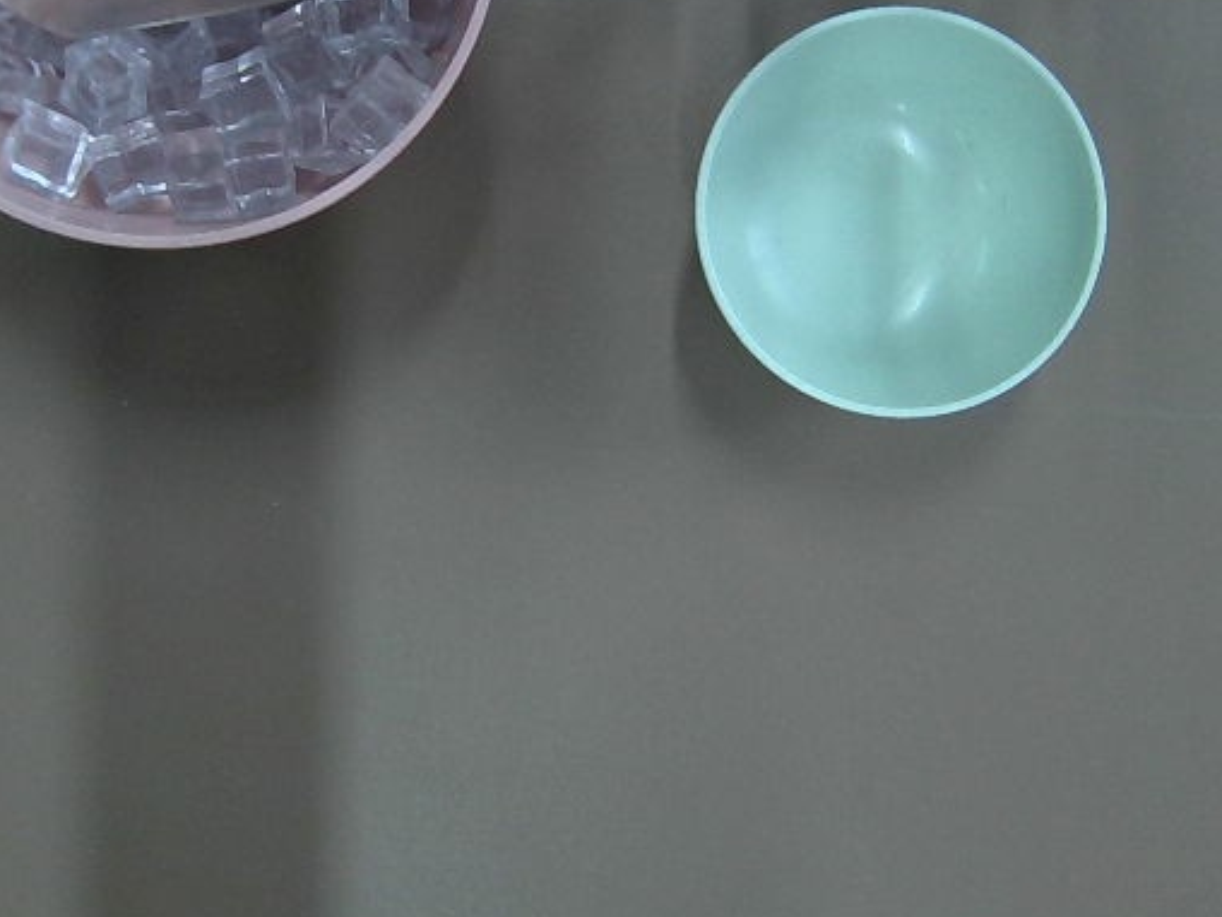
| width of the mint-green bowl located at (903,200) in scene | 13.7 centimetres. |
